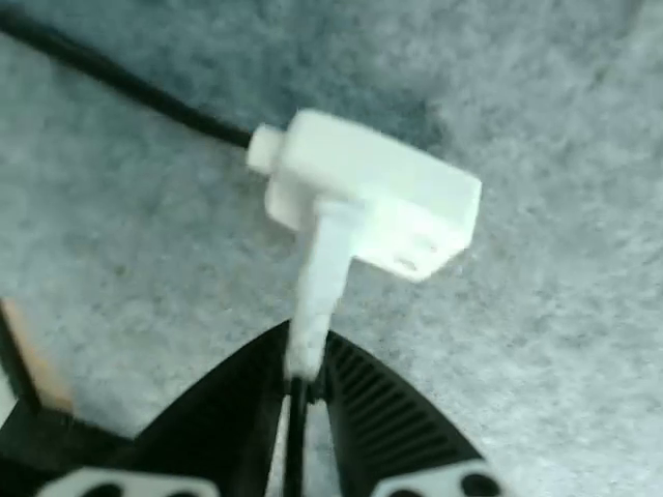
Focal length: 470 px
In camera coordinates, the grey carpeted table at (559, 343) has a depth of 17 cm.
Comparing how far the surface at (176, 124) and the white connector block at (373, 198) are from the camera, the nearer is the white connector block at (373, 198).
The z-distance from the camera to the surface at (505, 137) is 13 cm.
The camera sees the surface at (40, 115) at a depth of 12 cm.
